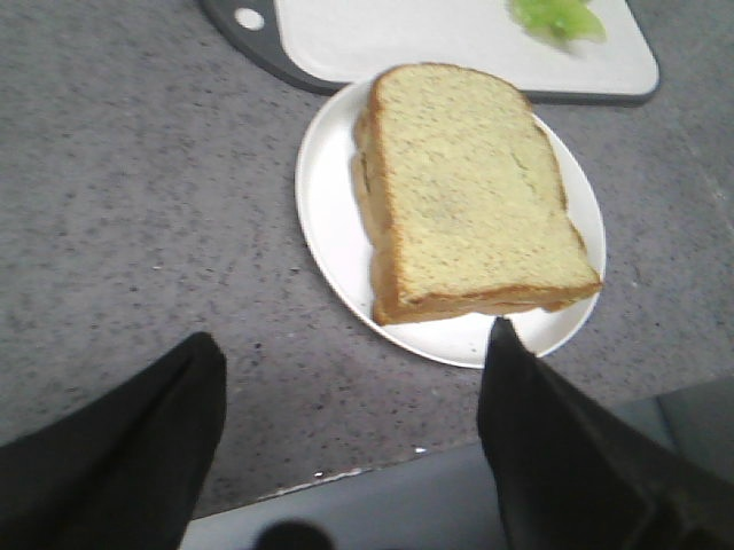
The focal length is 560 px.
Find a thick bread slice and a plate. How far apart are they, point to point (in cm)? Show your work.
Thick bread slice: pixel (470, 229), depth ≈ 26.3 cm
Plate: pixel (335, 235), depth ≈ 28.8 cm
Gap across the image ≈ 6.5 cm
Depth gap = 28.8 − 26.3 = 2.5 cm
Straight-line distance = √(gap across the image² + depth gap²) = √(6.5² + 2.5²) = 7.0 cm
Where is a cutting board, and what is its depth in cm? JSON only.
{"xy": [322, 45], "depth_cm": 33.8}
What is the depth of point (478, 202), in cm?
27.1
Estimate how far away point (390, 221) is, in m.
0.258
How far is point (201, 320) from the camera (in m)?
0.253
